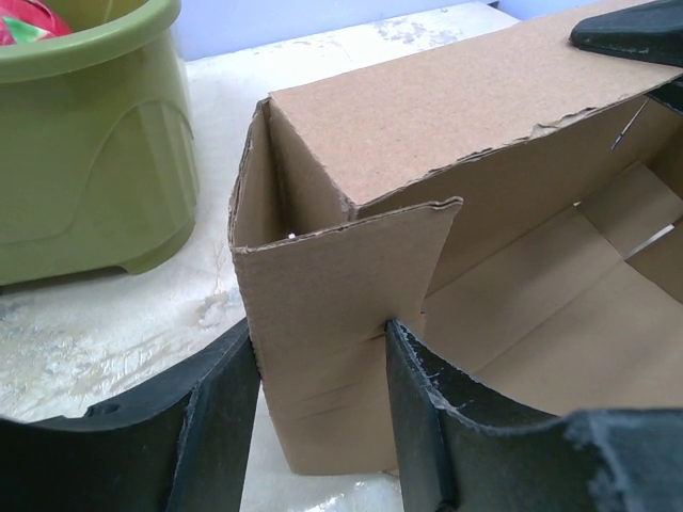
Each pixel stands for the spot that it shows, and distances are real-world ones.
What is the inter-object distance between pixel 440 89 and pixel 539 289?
210 mm

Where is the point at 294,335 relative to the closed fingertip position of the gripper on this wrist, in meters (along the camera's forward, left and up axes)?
(-0.027, 0.008, 0.002)

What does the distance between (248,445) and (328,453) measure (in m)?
0.090

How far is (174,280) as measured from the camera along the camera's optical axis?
29.9 centimetres

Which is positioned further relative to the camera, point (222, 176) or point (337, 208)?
point (222, 176)

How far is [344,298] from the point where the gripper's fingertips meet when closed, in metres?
0.035

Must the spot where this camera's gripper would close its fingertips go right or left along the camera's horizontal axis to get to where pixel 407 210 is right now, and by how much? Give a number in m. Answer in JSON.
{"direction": "right", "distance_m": 0.022}

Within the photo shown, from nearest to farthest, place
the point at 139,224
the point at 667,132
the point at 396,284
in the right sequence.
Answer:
the point at 396,284 → the point at 139,224 → the point at 667,132

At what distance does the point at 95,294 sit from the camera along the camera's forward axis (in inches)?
11.28

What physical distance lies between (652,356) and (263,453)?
25.5 cm

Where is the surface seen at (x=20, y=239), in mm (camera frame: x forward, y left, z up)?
(233, 186, 11)

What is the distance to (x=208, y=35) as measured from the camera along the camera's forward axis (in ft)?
1.672

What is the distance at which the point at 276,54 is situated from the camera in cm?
53.5

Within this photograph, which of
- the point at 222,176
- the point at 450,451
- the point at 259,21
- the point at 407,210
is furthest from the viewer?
the point at 259,21

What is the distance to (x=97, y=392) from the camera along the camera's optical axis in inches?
9.60

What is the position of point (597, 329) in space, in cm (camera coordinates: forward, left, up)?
(28.0, -16.9, -4.7)

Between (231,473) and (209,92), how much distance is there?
457 millimetres

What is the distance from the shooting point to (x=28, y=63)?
162mm

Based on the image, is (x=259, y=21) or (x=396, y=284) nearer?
(x=396, y=284)

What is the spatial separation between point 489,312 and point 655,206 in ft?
0.505

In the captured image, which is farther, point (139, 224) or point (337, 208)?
point (139, 224)

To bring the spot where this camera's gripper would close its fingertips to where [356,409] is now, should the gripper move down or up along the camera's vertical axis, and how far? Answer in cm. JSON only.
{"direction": "down", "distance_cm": 3.6}

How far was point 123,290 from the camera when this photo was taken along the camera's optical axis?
29.0 centimetres

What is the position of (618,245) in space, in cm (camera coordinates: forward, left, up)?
(31.3, -20.5, 1.0)

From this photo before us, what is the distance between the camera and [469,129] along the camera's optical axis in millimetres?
115

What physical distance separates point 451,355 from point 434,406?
19.7cm

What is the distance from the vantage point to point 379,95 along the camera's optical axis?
0.126 meters
